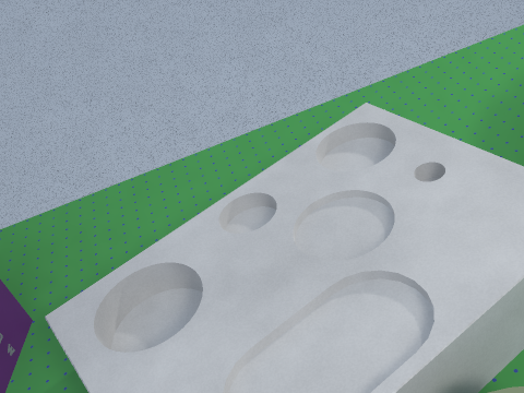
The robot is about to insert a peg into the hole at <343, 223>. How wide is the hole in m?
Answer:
Approximately 0.043 metres.
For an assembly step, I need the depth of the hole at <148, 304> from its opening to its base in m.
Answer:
Approximately 0.016 metres.
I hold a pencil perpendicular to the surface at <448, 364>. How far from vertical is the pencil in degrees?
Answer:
Approximately 90 deg.
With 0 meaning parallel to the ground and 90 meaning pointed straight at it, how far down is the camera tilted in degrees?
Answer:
Approximately 36 deg.
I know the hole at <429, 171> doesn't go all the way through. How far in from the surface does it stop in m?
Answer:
Approximately 0.009 metres.
